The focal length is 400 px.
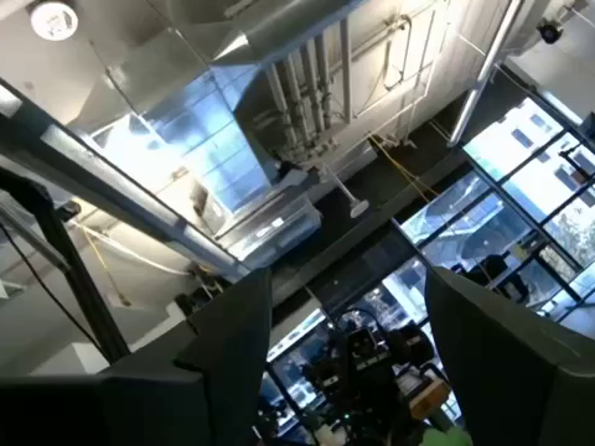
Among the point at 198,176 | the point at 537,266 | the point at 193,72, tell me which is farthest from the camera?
the point at 537,266

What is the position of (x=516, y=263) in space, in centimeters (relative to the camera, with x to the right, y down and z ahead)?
(161.7, 29.7, 286.6)

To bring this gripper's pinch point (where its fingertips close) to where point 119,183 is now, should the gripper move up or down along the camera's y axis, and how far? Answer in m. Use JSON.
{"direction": "up", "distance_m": 0.189}

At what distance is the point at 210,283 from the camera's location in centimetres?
356.8

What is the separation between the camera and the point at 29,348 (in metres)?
3.15

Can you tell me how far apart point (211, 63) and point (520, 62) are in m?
3.11

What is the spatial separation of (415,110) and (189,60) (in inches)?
96.38

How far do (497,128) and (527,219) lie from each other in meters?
0.91

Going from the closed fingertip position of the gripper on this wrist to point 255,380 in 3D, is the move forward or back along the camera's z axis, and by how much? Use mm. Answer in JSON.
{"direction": "back", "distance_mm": 20}

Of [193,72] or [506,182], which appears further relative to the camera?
[506,182]

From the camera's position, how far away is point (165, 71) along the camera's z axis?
1824 mm

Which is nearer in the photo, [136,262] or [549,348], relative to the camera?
[549,348]

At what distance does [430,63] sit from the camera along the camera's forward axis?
319.3 centimetres

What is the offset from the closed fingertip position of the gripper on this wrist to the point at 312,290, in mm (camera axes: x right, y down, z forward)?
(134, 615, 3665)

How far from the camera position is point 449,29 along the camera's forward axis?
115.96 inches

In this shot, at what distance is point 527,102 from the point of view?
3.55 meters

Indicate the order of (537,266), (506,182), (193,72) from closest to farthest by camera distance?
(193,72)
(537,266)
(506,182)

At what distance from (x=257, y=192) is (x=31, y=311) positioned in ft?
5.80

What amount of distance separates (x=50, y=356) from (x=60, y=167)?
8.390 ft

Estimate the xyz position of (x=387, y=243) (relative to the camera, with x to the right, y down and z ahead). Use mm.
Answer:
(835, 189, 3678)

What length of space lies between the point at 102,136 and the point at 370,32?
1.79m

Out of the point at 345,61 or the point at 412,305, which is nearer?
the point at 345,61

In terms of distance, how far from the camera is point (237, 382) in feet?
0.25

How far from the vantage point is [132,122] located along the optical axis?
1.87 m

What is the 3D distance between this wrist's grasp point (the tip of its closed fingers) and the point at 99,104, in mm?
2066

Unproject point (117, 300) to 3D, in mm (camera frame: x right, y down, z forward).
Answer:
(-1335, 576, 3048)

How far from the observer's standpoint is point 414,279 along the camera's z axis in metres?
3.50
